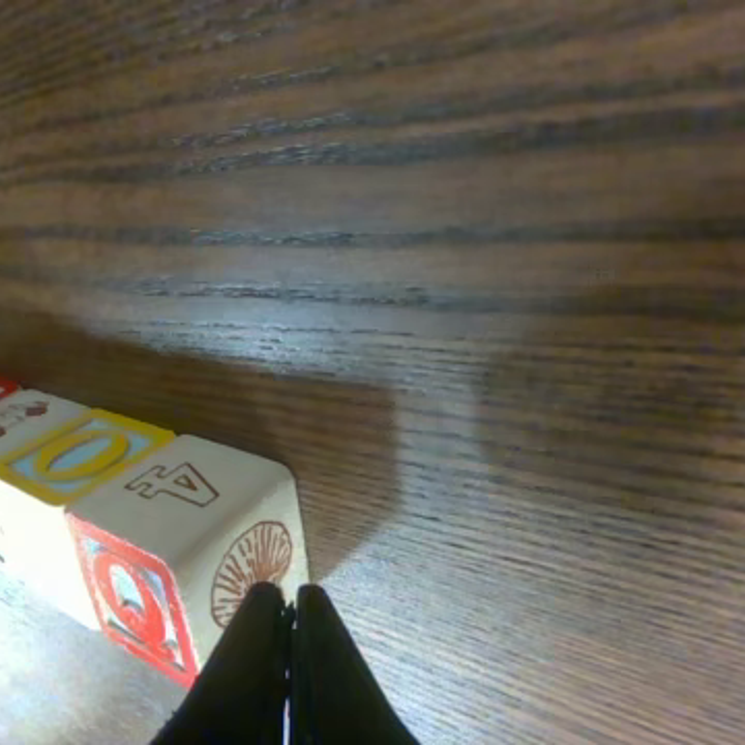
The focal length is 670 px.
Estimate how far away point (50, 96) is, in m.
0.12
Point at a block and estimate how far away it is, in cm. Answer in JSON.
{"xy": [187, 526], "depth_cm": 11.1}
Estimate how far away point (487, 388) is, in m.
0.09
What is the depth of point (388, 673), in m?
0.13
